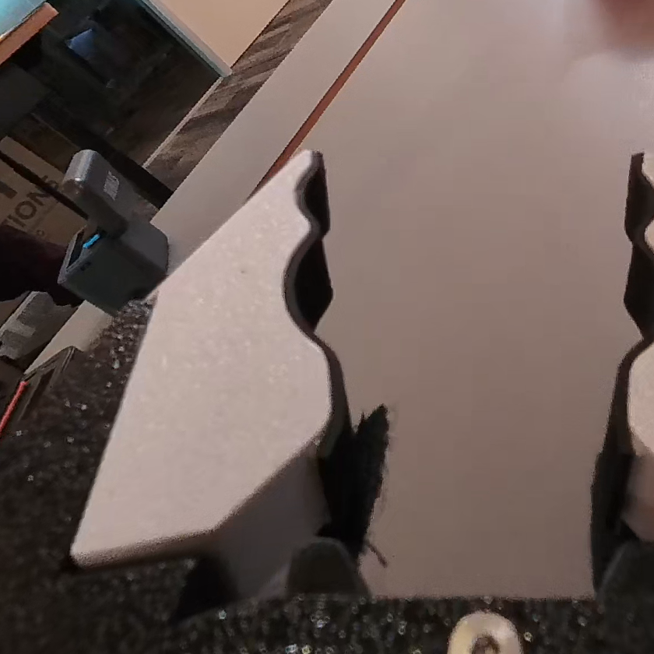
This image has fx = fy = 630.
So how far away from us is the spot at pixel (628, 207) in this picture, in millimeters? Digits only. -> 119
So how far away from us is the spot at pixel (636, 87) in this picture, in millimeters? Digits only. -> 235
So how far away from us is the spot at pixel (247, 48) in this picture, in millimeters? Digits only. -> 4175
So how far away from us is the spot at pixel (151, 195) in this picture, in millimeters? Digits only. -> 2029
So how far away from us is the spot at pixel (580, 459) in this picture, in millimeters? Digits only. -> 173
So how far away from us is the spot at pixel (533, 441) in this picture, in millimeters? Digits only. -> 188
